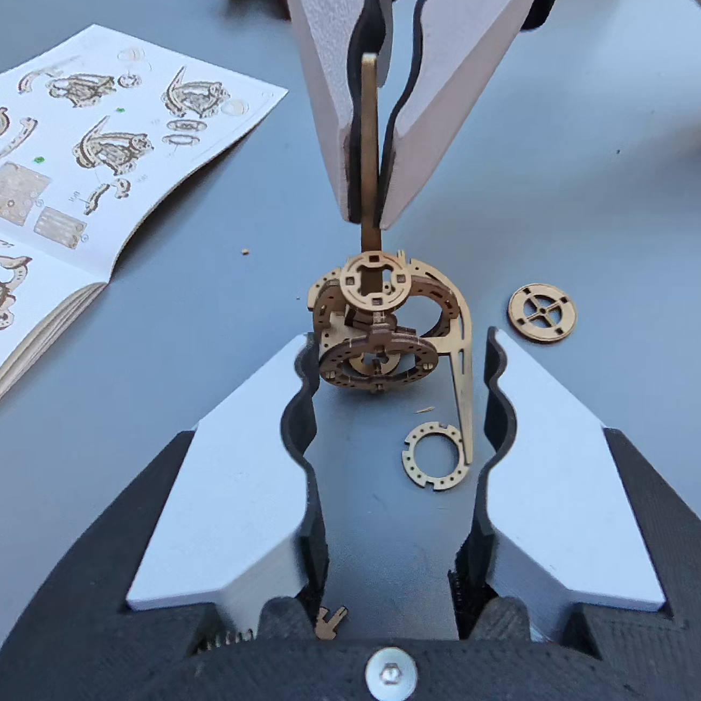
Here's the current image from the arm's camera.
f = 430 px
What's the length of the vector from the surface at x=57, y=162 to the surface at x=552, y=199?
24.2 centimetres
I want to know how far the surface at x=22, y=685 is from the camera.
5.7 centimetres
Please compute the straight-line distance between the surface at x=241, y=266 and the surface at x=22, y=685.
17.2 centimetres
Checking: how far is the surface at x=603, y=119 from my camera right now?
24.0 centimetres
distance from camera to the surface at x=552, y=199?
21.5 centimetres
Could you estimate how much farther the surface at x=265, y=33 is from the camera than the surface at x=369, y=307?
16.9 centimetres
